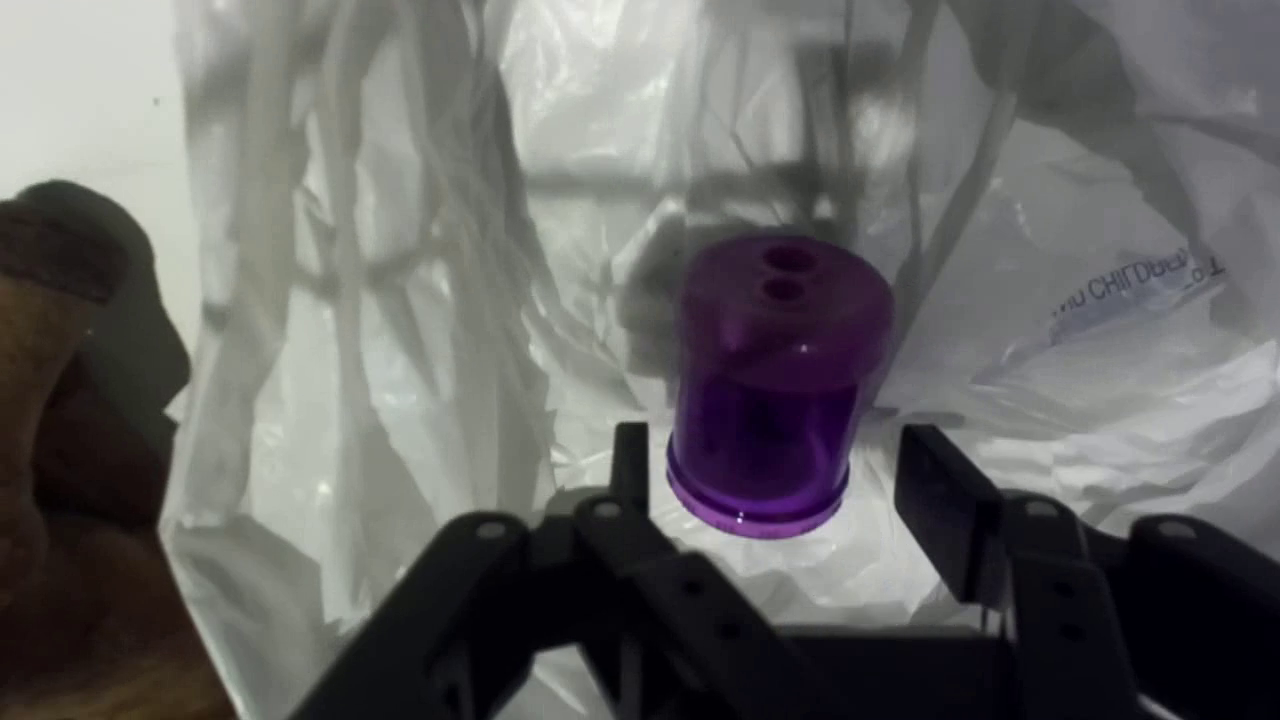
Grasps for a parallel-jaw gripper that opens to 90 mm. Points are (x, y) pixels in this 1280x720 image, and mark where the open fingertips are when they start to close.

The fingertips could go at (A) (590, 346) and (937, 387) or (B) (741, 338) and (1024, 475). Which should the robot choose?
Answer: A

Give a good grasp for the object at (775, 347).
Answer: [[634, 363], [899, 378]]

